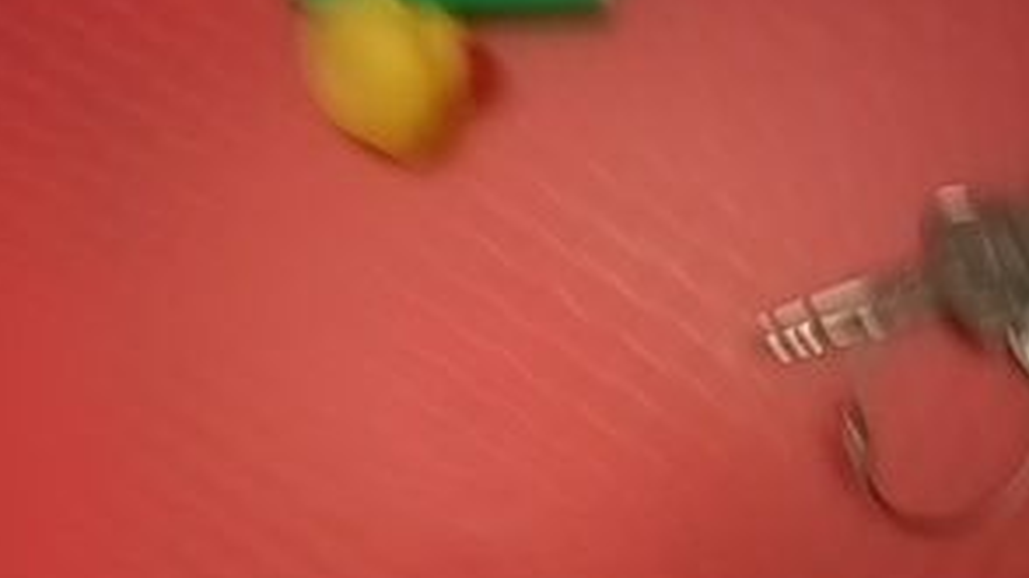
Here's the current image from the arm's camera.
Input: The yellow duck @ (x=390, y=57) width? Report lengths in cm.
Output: 3.5 cm
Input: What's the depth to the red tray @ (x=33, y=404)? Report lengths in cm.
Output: 24.7 cm
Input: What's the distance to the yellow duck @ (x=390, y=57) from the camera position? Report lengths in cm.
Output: 21.3 cm
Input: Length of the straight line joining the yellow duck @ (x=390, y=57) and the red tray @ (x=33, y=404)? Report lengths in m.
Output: 0.109 m
